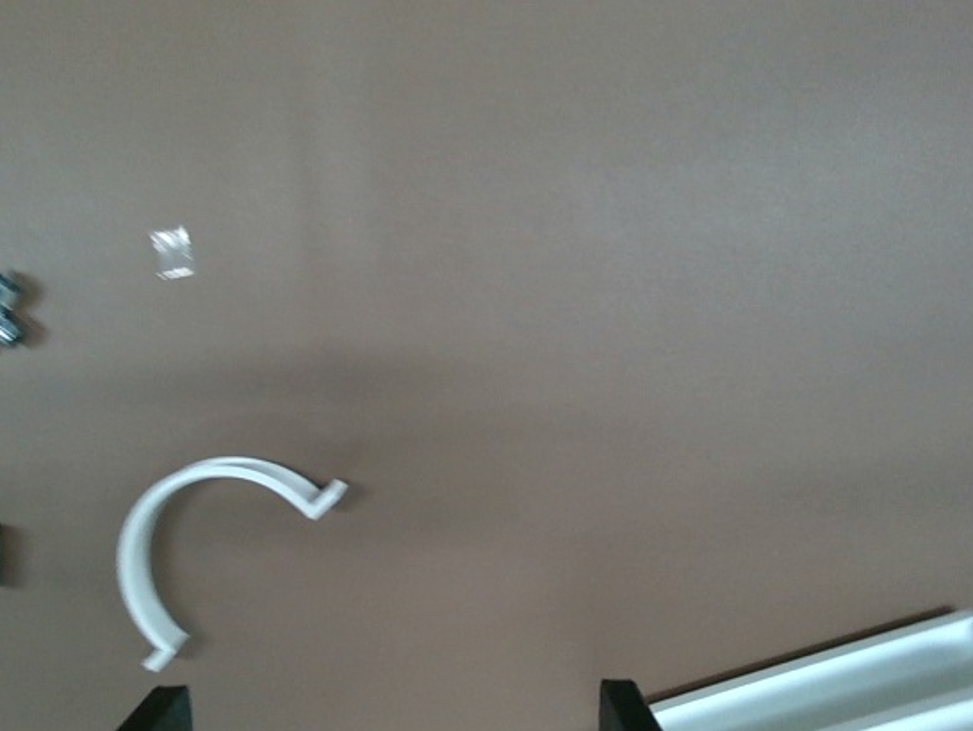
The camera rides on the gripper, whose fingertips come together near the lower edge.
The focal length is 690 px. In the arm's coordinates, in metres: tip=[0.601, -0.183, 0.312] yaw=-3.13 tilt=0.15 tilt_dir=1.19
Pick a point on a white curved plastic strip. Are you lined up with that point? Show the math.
White curved plastic strip: at (300, 491)
Where the gripper would land: (453, 421)
Error right in the picture ~ -0.105 m
Error up in the picture ~ -0.044 m
Picture right, in the arm's axes = (cos(yaw), sin(yaw)) = (cos(-3.13), sin(-3.13)) = (-1.000, -0.012)
Picture up, in the arm's axes = (-sin(yaw), cos(yaw)) = (0.012, -1.000)
Move = error right * picture right + error up * picture up = -0.105 * (-1.000, -0.012) + (-0.044) * (0.012, -1.000) = (0.104, 0.045) m
New position = tip + move = (0.601, -0.183) + (0.104, 0.045) = (0.705, -0.138) m
Length of the move = sqrt(0.104**2 + 0.045**2) = 0.113 m
Lined up (within 0.02 m)? 0.113 >= 0.02, so no
